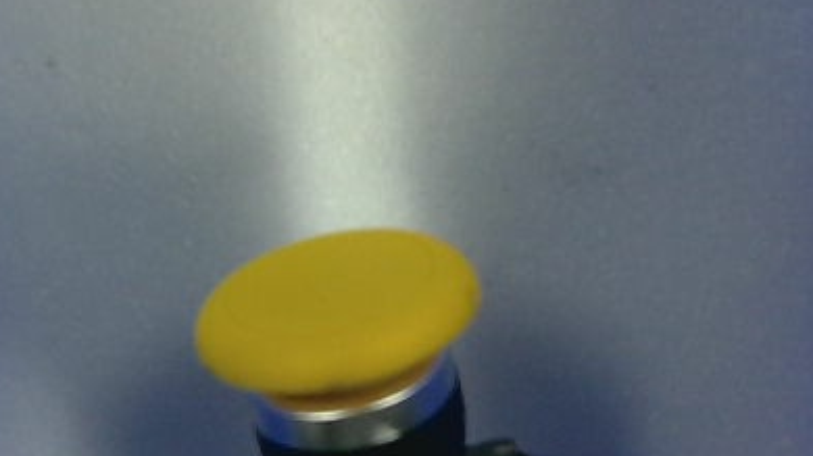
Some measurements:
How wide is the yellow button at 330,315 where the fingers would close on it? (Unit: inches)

roughly 1.7in

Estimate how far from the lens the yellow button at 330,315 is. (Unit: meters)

roughly 0.139m

